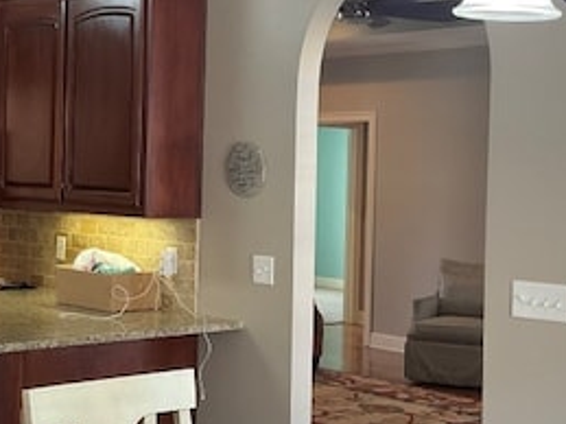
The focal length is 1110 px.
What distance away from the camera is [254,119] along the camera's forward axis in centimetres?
452

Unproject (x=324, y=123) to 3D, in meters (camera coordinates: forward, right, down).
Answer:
(10.10, 0.37, -0.80)

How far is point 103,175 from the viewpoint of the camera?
467cm

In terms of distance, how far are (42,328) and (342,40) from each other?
565cm

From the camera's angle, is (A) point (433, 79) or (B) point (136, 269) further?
(A) point (433, 79)

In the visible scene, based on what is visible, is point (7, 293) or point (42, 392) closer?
point (42, 392)

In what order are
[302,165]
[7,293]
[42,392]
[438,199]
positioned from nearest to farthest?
[42,392] < [302,165] < [7,293] < [438,199]

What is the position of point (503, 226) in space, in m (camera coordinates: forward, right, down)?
(3.70, 0.72, 0.05)

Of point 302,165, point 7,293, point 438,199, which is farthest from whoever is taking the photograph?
point 438,199

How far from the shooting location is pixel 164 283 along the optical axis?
486cm

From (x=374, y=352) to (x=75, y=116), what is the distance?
5167 mm

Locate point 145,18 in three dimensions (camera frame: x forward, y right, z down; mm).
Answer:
(4493, -560, -785)

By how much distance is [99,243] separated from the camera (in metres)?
5.24

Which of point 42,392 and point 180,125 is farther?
point 180,125

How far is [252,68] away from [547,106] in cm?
136

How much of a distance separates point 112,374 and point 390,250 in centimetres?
560

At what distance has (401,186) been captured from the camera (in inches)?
377

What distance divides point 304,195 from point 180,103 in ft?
2.22

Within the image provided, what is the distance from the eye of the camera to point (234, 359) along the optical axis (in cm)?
458

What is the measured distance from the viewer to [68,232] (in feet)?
17.9

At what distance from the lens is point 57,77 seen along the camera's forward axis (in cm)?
486

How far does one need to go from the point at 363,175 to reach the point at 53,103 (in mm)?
5438

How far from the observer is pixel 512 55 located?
368cm
